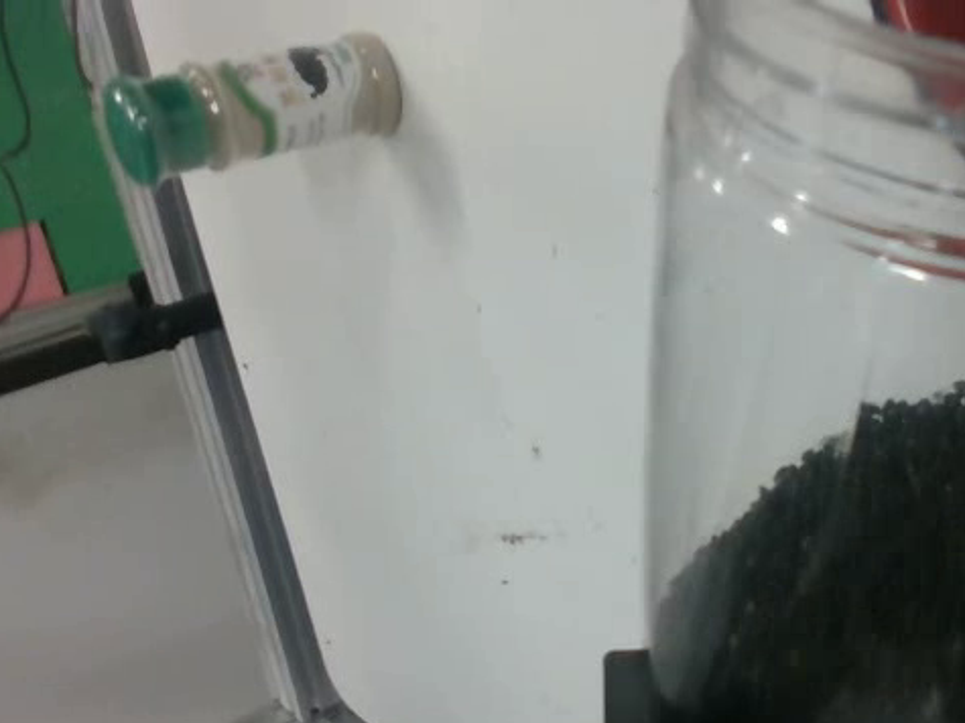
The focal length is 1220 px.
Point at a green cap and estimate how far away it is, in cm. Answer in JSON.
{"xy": [157, 126], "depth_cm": 42.5}
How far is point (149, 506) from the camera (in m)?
1.635
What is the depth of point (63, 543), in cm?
156.4
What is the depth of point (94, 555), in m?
1.525
